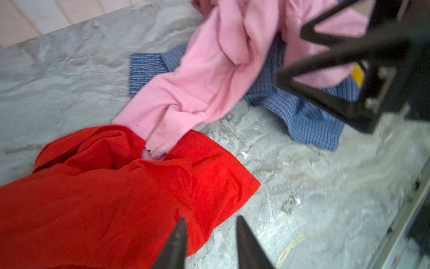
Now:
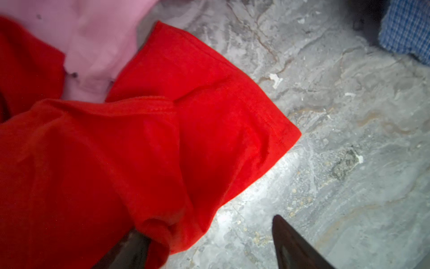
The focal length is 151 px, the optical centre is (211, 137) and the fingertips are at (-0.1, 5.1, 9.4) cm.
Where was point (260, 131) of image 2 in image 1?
[237, 181]
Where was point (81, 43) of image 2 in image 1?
[155, 137]
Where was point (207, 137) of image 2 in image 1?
[209, 184]
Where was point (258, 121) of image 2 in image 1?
[236, 176]
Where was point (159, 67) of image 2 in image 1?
[187, 148]
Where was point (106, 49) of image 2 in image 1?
[168, 141]
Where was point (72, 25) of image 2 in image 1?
[152, 129]
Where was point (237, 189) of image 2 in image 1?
[225, 215]
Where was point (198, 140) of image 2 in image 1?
[204, 185]
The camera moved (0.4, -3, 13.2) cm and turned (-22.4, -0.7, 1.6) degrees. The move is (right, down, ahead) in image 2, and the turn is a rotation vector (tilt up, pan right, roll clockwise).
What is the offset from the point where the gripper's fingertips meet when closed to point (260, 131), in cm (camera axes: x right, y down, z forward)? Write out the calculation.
Match in image 1: (237, 181)
Lens distortion: small
Corrected for the turn = (237, 181) rotated by (22.4, 0.7, -1.6) degrees = (238, 120)
Shift in x = 238 - 260 = -22 px
Pixels from centre = 238 - 211 = 27 px
Depth = (focal length * move right - pixels from centre * move ahead) / shift = (151 * 0.4 - 27 * 13.2) / (-22) = (60.4 - 356.4) / (-22) = -296 / (-22) = 13.5 cm
Right of the camera = (x - centre x) * depth / focal length = (260 - 211) * 13.5 / 151 = 4.4 cm
Down from the camera = (y - centre y) * depth / focal length = (131 - 137) * 13.5 / 151 = -0.5 cm
Offset = (right, down, depth) - fingertips = (4.4, -0.5, 13.5) - (-0.1, 5.1, 9.4) = (4.5, -5.6, 4.1) cm
Between the fingers? no
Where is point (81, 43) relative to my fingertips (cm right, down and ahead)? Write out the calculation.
Match in image 1: (155, 137)
Lens distortion: small
Corrected for the turn = (155, 137) rotated by (22.4, 0.7, -1.6) degrees = (152, 77)
Shift in x = 152 - 81 = 71 px
Pixels from centre = 152 - 211 = -59 px
Depth = (focal length * move right - pixels from centre * move ahead) / shift = (151 * 0.4 - (-59) * 13.2) / 71 = (60.4 - (-778.8)) / 71 = 839.2 / 71 = 11.8 cm
Right of the camera ~ -10.2 cm
Down from the camera ~ -6.9 cm
Offset = (right, down, depth) - fingertips = (-10.2, -6.9, 11.8) - (-0.1, 5.1, 9.4) = (-10.1, -12.0, 2.4) cm
Between the fingers? no
